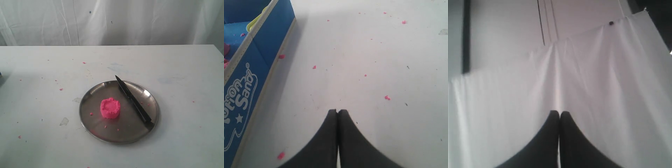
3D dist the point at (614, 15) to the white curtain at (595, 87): 24.3 cm
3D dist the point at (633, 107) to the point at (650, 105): 3.4 cm
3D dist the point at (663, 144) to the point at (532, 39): 42.1 cm
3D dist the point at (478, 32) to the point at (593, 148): 61.6 cm
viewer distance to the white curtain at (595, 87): 40.6 cm
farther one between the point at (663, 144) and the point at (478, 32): The point at (478, 32)
